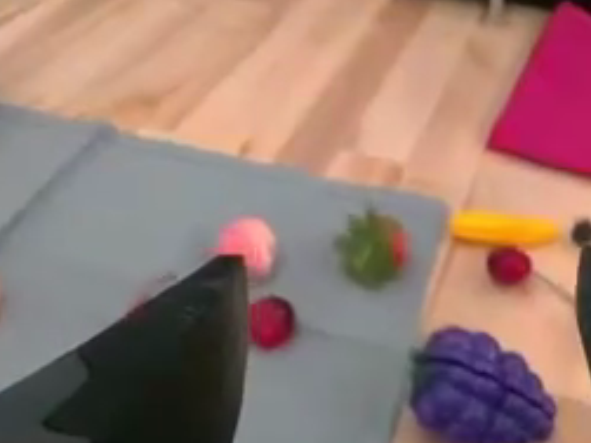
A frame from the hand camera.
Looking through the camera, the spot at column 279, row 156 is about 50.2 cm away.
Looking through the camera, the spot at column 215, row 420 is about 9.0 cm away.
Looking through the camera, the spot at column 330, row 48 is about 61.9 cm away.
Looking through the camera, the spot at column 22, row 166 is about 48.0 cm away.
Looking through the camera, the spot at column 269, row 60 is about 60.0 cm away.
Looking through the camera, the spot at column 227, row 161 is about 49.4 cm away.
